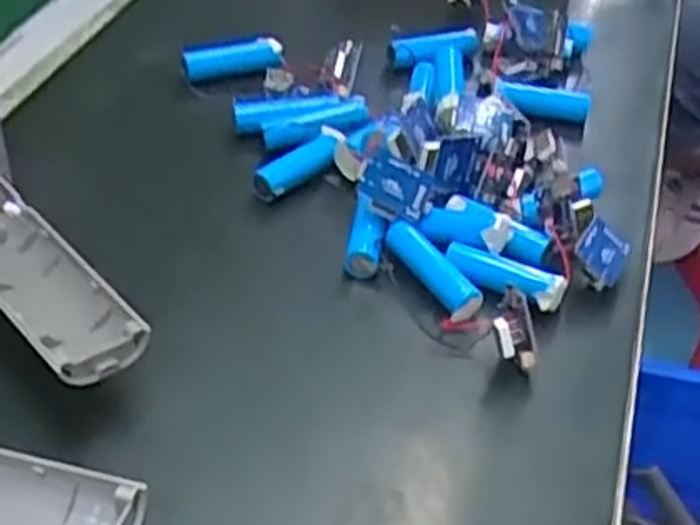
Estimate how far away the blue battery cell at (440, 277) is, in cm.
39.2
